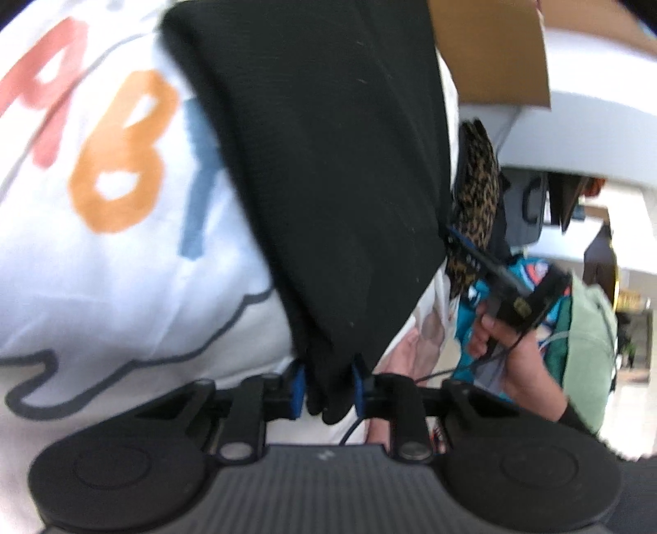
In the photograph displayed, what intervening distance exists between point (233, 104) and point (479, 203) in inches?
14.57

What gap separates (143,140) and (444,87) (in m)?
0.403

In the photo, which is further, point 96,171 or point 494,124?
point 494,124

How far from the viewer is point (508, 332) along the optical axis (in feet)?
0.855

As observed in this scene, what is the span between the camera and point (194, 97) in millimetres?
67

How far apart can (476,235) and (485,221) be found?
27mm

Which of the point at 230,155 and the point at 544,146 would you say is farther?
the point at 544,146

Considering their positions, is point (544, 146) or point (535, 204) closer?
point (544, 146)

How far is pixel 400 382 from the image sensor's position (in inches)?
3.81

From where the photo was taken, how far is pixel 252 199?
0.089 meters

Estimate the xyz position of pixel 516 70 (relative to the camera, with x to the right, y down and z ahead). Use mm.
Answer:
(282, -331, 313)

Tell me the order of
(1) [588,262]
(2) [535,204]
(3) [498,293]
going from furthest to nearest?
(1) [588,262]
(2) [535,204]
(3) [498,293]

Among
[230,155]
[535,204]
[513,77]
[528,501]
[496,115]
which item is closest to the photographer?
[528,501]

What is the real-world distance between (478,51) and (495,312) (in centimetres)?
39.1

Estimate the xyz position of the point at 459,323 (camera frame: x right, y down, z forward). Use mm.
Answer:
(235, 70, 531)

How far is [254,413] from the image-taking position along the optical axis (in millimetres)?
74

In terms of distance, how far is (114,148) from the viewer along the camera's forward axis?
52 millimetres

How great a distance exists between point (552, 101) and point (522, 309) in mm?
395

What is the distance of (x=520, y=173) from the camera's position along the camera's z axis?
2.078 ft

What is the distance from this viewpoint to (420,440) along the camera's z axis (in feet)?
0.202

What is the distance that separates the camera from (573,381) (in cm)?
38.7

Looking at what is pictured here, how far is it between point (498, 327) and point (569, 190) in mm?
639

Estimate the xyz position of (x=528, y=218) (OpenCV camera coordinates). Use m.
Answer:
(0.529, -0.182, 0.690)
